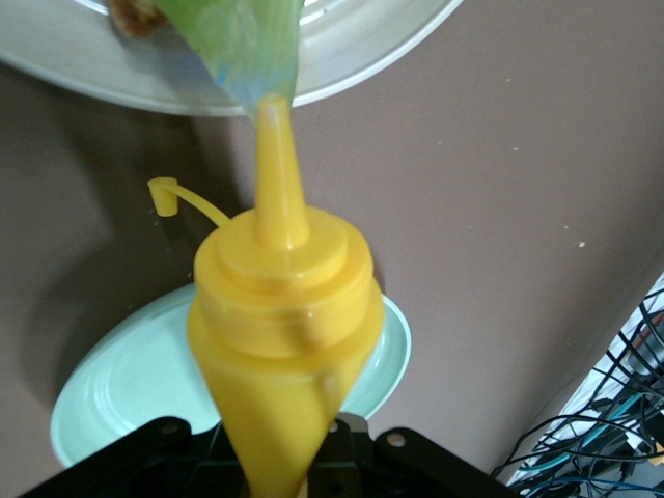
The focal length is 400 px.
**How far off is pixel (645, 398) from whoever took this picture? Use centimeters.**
Looks like 59.6 centimeters.

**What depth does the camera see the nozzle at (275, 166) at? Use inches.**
About 3.3 inches.

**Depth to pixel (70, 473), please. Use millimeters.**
Pixel (70, 473) sits about 94 millimeters away.

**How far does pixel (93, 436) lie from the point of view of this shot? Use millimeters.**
Around 213 millimeters.

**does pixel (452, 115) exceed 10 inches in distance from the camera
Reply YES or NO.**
NO

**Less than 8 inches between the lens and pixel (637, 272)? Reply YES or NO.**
NO

